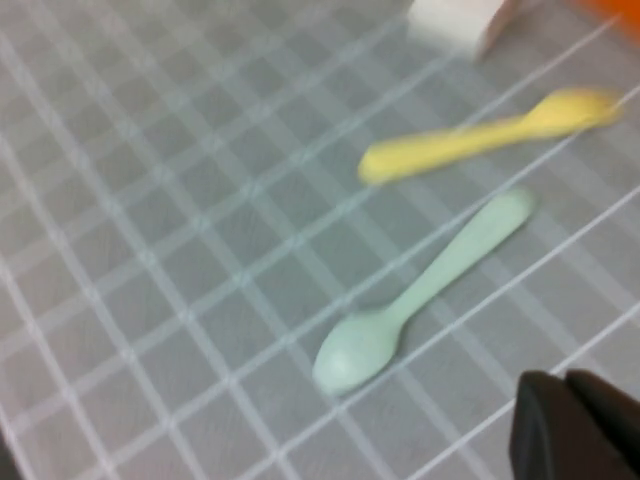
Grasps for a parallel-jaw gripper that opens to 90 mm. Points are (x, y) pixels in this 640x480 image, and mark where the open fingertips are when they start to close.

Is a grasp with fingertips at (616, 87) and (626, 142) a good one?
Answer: No

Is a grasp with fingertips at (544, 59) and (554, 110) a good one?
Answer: No

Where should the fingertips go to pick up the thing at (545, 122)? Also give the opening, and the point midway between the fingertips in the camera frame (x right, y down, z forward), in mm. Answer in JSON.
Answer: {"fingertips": [[553, 84], [563, 148]], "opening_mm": 48, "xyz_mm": [145, -84, 369]}

